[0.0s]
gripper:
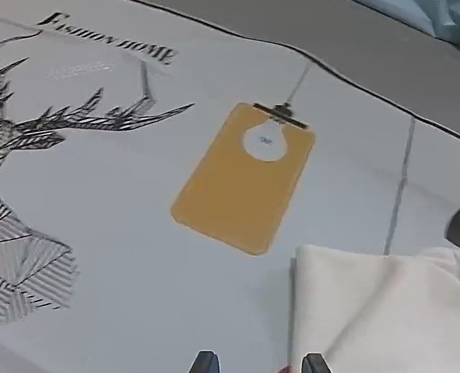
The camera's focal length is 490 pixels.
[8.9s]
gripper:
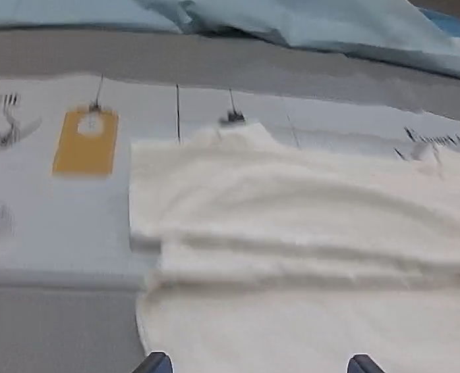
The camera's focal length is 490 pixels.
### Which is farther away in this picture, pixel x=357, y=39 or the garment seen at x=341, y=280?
pixel x=357, y=39

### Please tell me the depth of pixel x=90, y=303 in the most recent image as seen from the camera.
roughly 36.3 cm

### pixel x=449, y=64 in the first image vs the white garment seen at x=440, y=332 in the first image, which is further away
pixel x=449, y=64 in the first image

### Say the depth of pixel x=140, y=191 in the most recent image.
roughly 44.8 cm

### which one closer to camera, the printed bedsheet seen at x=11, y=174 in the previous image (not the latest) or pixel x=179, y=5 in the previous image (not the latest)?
the printed bedsheet seen at x=11, y=174 in the previous image (not the latest)

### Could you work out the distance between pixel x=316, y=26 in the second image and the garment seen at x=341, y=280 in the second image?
roughly 52.1 cm

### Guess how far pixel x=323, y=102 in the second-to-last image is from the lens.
roughly 37.7 cm

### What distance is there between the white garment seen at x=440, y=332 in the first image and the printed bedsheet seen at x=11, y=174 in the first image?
roughly 26.0 cm

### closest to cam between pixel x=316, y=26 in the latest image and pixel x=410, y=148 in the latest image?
pixel x=410, y=148 in the latest image

